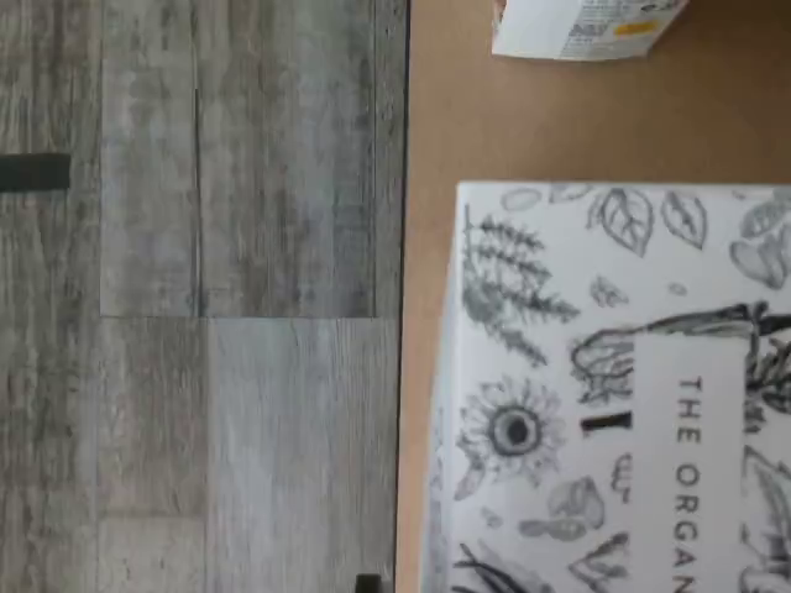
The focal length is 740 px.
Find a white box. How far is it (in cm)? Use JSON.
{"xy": [550, 30], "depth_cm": 25.1}
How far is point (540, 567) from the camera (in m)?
0.102
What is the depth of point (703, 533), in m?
0.099
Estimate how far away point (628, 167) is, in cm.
28.5
